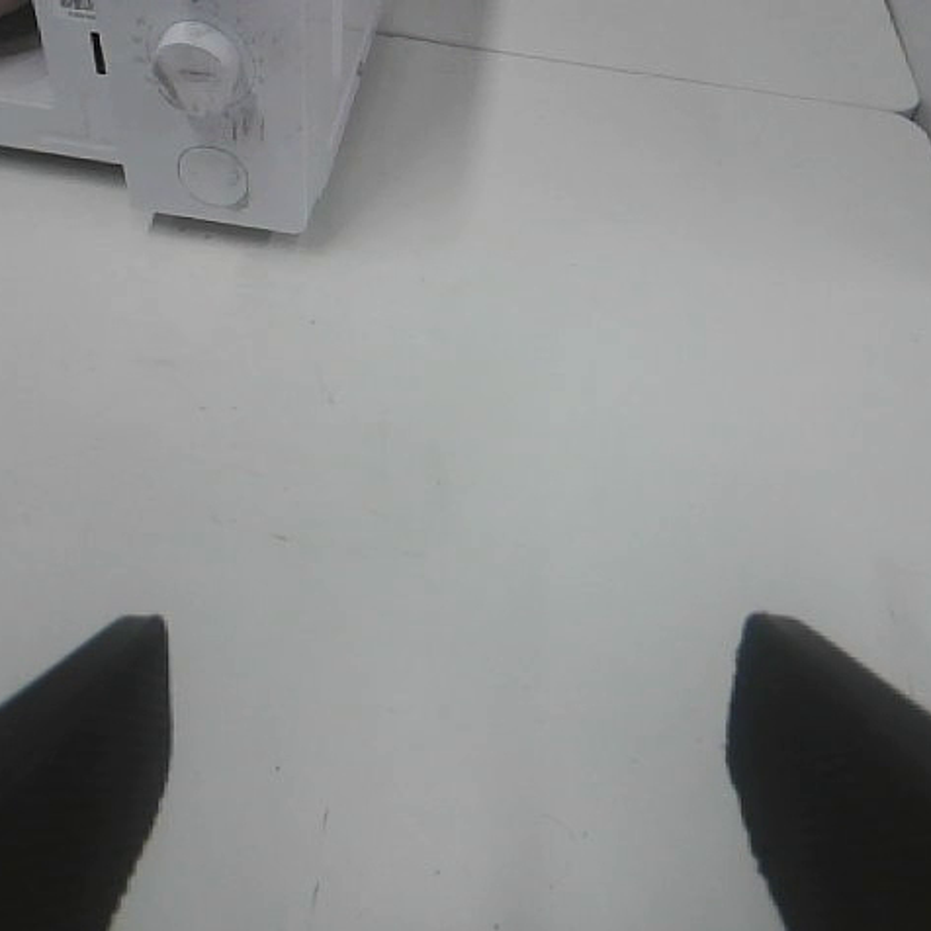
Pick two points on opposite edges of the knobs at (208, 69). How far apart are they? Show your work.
True size ≈ 3.7 cm
Opposite edges: (155, 69), (241, 69)
Size in the image = 241 - 155 = 86 px
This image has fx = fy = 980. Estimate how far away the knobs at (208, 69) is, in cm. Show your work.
Distance = focal length × true size / size in the image = 980 × 3.7 / 86 = 42.2 cm
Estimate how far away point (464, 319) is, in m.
0.513
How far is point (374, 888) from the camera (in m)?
0.333
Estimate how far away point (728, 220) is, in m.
0.592
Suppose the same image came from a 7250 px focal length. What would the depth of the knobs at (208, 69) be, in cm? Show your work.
Distance = focal length × true size / size in the image = 7250 × 3.7 / 86 = 311.9 cm
